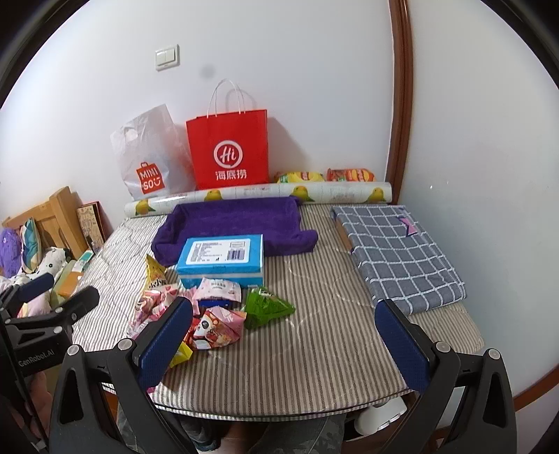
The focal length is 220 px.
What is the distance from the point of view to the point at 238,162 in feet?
1.924

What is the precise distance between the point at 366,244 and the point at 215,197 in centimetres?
42.0

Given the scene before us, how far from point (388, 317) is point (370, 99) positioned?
76.7 cm

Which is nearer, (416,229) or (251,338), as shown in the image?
(251,338)

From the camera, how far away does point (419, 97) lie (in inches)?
19.46

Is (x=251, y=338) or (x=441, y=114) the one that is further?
(x=441, y=114)

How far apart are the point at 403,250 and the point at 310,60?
62.7cm

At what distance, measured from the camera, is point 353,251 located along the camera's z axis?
0.445 meters

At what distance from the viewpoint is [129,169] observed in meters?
0.534

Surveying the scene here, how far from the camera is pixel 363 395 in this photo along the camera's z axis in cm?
22.0

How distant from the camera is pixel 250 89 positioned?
0.563m

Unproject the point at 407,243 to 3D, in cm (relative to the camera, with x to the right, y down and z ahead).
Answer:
(28.6, 1.4, 44.1)

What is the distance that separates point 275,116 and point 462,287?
0.706 m

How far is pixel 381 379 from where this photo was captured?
23.4 cm

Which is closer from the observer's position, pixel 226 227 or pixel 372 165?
pixel 226 227

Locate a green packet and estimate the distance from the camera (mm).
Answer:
(267, 307), 295 mm

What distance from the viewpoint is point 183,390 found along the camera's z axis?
22.0cm

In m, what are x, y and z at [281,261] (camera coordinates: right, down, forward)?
(-0.004, 0.050, 0.441)
